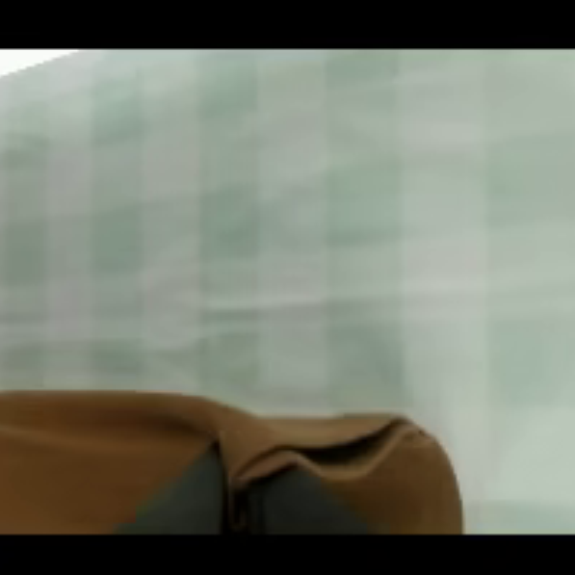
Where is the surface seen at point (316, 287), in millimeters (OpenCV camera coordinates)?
(15, 0, 355)

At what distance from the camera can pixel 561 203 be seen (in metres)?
0.312

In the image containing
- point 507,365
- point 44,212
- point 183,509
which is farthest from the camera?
point 44,212

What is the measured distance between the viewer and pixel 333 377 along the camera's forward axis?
0.347m

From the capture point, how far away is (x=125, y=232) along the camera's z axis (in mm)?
410

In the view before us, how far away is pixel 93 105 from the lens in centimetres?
42.8

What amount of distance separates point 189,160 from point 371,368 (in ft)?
0.538

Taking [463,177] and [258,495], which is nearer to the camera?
[258,495]

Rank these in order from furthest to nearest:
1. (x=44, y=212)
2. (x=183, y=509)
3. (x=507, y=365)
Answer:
(x=44, y=212)
(x=507, y=365)
(x=183, y=509)

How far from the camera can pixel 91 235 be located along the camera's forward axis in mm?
420

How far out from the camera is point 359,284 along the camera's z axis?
0.346 meters

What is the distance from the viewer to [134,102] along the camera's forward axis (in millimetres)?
415

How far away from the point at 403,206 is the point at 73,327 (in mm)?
221

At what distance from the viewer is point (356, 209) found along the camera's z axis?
0.351 meters

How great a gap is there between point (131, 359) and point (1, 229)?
144mm

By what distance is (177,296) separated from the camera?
390 millimetres

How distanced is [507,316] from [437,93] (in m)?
0.114

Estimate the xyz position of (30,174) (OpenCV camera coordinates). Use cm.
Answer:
(-17.6, -7.7, 44.6)

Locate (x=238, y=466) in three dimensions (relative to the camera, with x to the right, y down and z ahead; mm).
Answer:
(-13, 49, 177)

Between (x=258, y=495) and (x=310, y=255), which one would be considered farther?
(x=310, y=255)

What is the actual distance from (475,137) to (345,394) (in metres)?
0.140

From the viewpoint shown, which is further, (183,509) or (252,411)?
(252,411)

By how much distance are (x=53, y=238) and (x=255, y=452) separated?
11.96 inches
